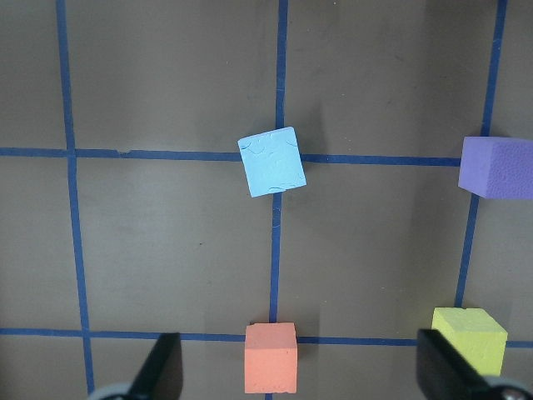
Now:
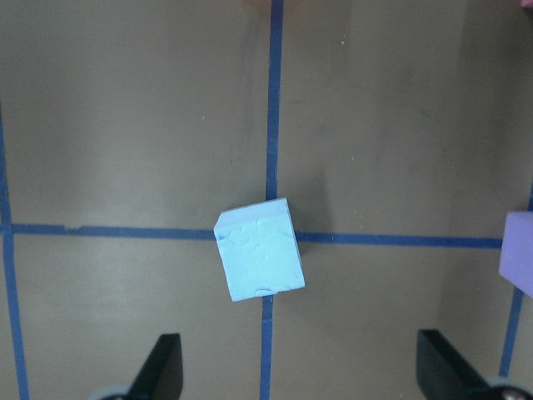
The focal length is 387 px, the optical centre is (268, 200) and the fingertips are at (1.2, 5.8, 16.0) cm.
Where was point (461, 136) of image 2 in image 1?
[427, 76]
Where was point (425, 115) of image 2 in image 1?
[399, 60]
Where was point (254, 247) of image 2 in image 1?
[268, 155]
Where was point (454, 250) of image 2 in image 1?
[423, 168]
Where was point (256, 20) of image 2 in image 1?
out of view
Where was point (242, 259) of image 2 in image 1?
[259, 164]
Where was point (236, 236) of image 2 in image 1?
[254, 146]
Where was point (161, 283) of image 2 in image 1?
[193, 196]
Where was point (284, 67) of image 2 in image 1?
[290, 23]
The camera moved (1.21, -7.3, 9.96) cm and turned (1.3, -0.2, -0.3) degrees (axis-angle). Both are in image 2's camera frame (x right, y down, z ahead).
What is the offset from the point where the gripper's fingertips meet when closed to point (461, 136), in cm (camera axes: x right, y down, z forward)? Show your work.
In image 1: (427, 76)
Lens distortion: small
Without the rotation = (427, 76) rotated by (-1.3, 0.2, 0.3) degrees = (428, 86)
Parallax in y = 86 - 136 = -50 px
Pixels from centre = 86 - 200 = -114 px
Depth = (focal length × move down - pixels from centre × move ahead) / parallax = (387 × (-7.3) - (-114) × 9.96) / (-50) = (-2825.1 - (-1135.44)) / (-50) = -1689.66 / (-50) = 33.8 cm
Right of the camera = (x - centre x) × depth / focal length = (461 - 268) × 33.8 / 387 = 16.9 cm
Down from the camera = (y - centre y) × depth / focal length = (136 - 200) × 33.8 / 387 = -5.6 cm
From the fingertips = (right, down, depth) - fingertips = (16.9, -5.6, 33.8) - (1.2, 5.8, 16.0) = (15.7, -11.4, 17.8) cm
Between the fingers? no
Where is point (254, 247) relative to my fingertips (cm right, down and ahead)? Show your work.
In image 1: (268, 155)
Lens distortion: small
Without the rotation = (268, 155) rotated by (-1.3, 0.2, 0.3) degrees = (270, 164)
Parallax in y = 164 - 247 = -83 px
Pixels from centre = 164 - 200 = -36 px
Depth = (focal length × move down - pixels from centre × move ahead) / parallax = (387 × (-7.3) - (-36) × 9.96) / (-83) = (-2825.1 - (-358.56)) / (-83) = -2466.54 / (-83) = 29.7 cm
Right of the camera = (x - centre x) × depth / focal length = (254 - 268) × 29.7 / 387 = -1.1 cm
Down from the camera = (y - centre y) × depth / focal length = (247 - 200) × 29.7 / 387 = 3.6 cm
From the fingertips = (right, down, depth) - fingertips = (-1.1, 3.6, 29.7) - (1.2, 5.8, 16.0) = (-2.3, -2.2, 13.7) cm
Between the fingers? no
